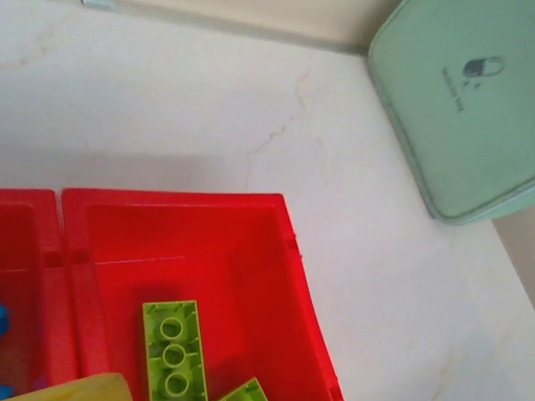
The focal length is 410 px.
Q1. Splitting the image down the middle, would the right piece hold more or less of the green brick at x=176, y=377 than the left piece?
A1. Less.

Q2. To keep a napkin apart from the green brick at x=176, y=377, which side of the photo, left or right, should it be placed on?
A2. Right.

